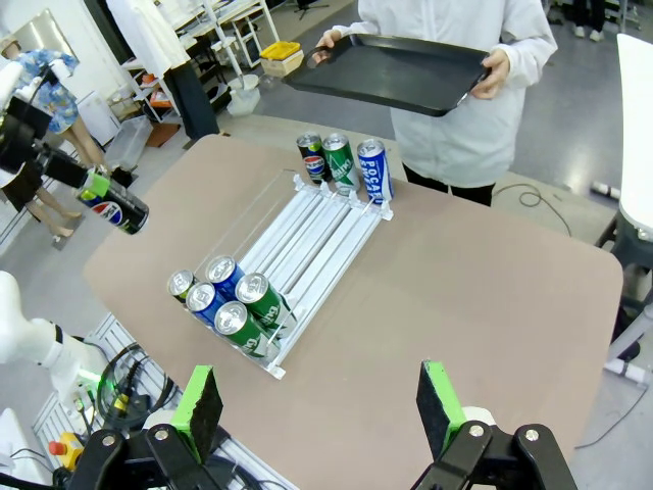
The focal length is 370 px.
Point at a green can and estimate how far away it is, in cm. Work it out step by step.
Pixel: (255, 291)
Opposite edges: (255, 316), (279, 293)
Size in the image = √((279 − 255)² + (316 − 293)²) = 33 px
True size ≈ 4.9 cm
Depth = focal length × true size / size in the image = 370 × 4.9 / 33 = 54.9 cm
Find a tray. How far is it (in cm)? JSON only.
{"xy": [415, 76], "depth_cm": 58.6}
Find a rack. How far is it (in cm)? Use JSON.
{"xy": [311, 232], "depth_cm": 73.9}
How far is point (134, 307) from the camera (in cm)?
76.6
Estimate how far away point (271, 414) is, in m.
0.551
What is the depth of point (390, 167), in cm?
202.9
